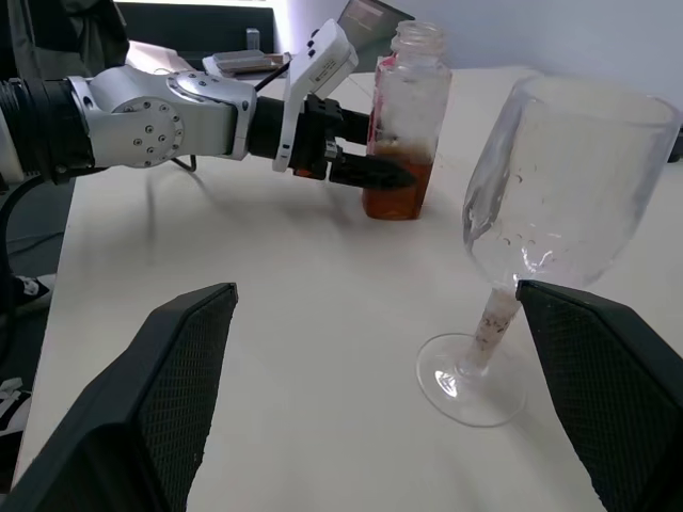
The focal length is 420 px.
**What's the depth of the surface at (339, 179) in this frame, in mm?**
Roughly 347 millimeters from the viewpoint.

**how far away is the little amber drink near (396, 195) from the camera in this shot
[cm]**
The little amber drink near (396, 195) sits about 36.7 centimeters away.

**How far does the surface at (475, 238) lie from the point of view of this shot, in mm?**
Approximately 179 millimeters.

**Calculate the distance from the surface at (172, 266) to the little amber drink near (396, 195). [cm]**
Roughly 19.4 centimeters.

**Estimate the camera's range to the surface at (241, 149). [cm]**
33.3 centimeters from the camera.

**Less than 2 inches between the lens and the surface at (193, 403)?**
nope

